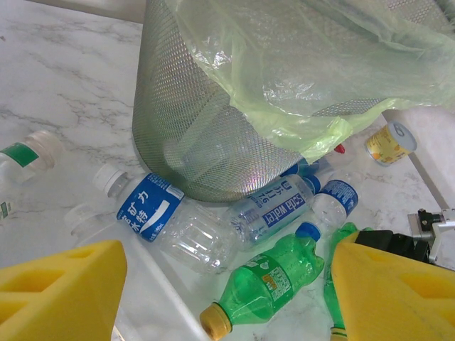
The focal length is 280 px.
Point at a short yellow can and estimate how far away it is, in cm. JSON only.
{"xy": [389, 142], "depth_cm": 54.8}
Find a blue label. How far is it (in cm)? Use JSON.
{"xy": [160, 216], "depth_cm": 27.5}
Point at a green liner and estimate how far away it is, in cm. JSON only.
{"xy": [298, 78], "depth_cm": 13.9}
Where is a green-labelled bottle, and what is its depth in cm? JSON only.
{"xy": [25, 153], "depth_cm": 26.9}
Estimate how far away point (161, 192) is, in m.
0.283
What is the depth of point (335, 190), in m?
0.409
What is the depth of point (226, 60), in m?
0.158
